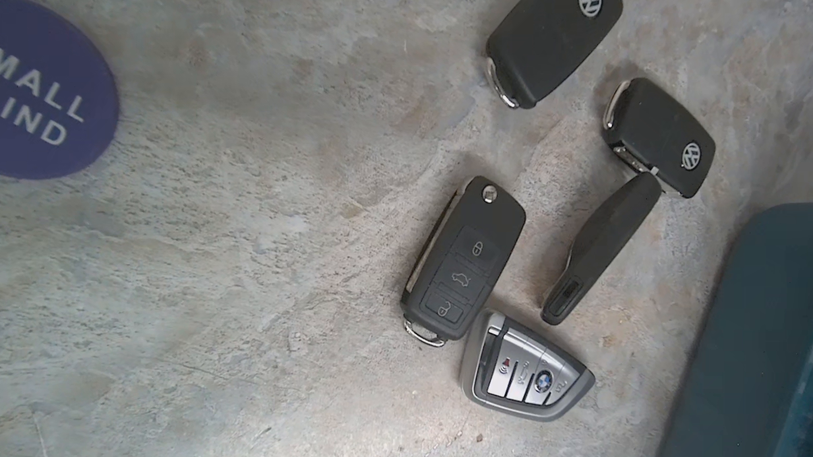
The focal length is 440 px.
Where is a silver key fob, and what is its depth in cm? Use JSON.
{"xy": [525, 378], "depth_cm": 20.7}
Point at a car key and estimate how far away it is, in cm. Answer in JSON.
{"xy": [467, 248], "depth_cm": 17.9}
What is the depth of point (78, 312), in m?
0.144
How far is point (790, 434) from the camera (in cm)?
32.9
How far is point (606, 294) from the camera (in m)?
0.235
